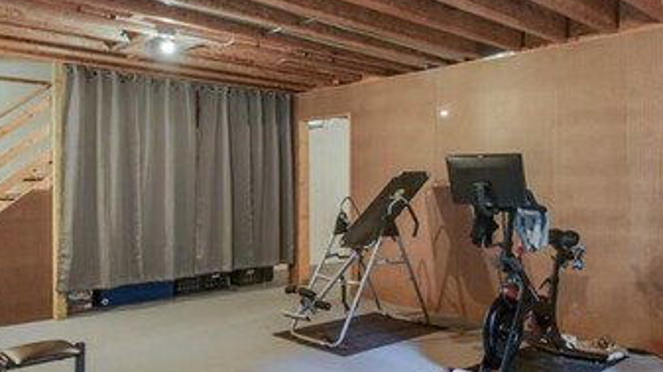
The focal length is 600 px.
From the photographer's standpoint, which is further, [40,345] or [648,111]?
[648,111]

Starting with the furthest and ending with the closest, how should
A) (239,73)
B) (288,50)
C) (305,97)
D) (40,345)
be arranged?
1. (305,97)
2. (239,73)
3. (288,50)
4. (40,345)

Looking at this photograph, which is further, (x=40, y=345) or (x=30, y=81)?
(x=30, y=81)

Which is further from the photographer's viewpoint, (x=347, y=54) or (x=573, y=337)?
(x=347, y=54)

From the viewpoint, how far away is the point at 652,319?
4.48 meters

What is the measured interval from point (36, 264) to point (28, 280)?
0.54ft

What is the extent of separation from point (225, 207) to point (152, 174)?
3.17 feet

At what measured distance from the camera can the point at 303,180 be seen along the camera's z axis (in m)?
7.96

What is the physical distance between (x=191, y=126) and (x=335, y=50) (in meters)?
2.29

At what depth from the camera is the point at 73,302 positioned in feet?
21.2

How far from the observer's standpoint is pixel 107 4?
406 centimetres

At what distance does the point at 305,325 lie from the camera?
5.71 m

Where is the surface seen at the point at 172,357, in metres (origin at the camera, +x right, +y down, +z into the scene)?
(-1.22, 1.32, 4.69)

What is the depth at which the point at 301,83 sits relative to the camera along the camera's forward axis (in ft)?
24.4

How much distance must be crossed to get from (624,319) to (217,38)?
402 centimetres

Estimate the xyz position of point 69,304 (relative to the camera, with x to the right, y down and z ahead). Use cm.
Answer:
(-271, 123, 641)

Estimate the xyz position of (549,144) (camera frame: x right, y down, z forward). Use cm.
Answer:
(191, -36, 512)

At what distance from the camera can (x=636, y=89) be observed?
4.55 m

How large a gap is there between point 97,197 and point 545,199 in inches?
178

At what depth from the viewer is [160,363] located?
4.54 meters

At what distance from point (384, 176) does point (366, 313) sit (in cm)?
155

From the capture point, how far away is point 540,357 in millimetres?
4449

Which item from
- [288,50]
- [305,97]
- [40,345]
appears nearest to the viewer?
[40,345]
